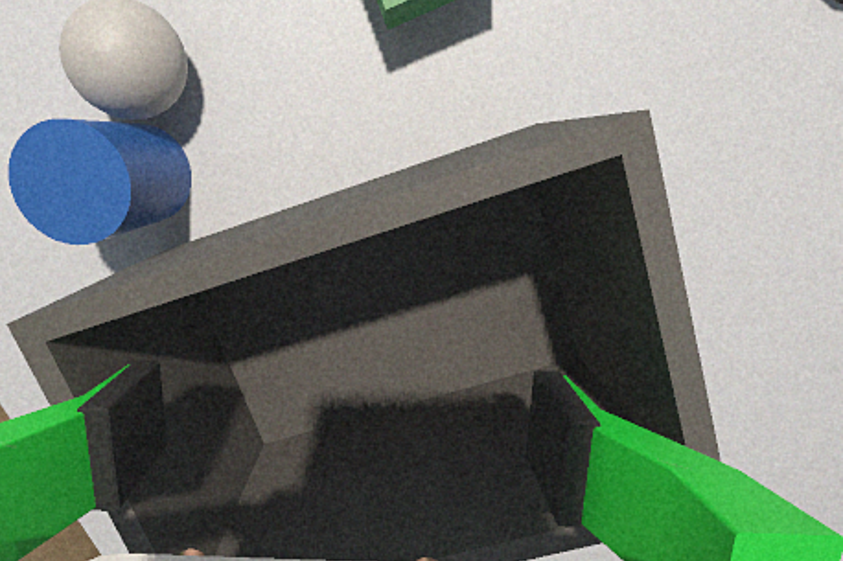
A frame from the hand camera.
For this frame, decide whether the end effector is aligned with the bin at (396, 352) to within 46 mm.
Yep

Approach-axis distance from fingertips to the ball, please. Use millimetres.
40

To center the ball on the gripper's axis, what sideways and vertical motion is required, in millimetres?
72 left, 98 up

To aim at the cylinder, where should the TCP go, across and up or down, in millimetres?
80 left, 61 up

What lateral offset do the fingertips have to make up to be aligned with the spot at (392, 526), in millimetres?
14 right

